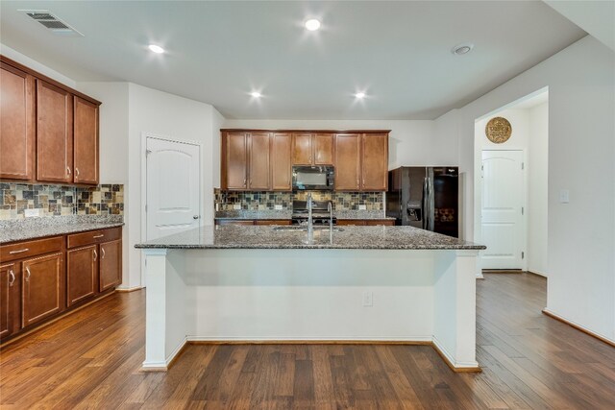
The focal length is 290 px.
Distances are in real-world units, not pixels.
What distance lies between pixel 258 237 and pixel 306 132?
3155mm

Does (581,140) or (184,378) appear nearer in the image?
(184,378)

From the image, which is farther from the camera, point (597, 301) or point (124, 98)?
point (124, 98)

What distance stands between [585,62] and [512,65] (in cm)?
63

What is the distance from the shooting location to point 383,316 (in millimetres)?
2381

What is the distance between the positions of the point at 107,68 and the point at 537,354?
493cm

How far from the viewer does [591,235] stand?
2.54 m

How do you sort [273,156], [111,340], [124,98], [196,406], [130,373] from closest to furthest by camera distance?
[196,406]
[130,373]
[111,340]
[124,98]
[273,156]

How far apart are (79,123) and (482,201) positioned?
5.75 m

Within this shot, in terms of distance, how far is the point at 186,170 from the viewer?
4.29 metres

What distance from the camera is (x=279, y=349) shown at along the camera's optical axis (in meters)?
2.28

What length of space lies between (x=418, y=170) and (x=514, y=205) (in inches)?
71.0

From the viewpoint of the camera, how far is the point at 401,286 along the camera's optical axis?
93.4 inches

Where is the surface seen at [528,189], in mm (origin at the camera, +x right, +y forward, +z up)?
(3583, 4746, 249)

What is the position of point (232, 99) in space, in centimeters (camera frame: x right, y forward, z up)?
(-109, 423, 152)

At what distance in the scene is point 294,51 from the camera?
2.85m

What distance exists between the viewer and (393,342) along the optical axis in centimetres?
236

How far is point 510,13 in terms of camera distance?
2.25 metres

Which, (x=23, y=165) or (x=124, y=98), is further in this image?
(x=124, y=98)

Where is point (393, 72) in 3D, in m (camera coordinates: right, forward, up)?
(0.97, 3.31, 1.50)

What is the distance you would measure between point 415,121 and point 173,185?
4209mm

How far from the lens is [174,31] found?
8.34 feet

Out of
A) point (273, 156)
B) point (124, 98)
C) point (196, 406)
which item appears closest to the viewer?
point (196, 406)
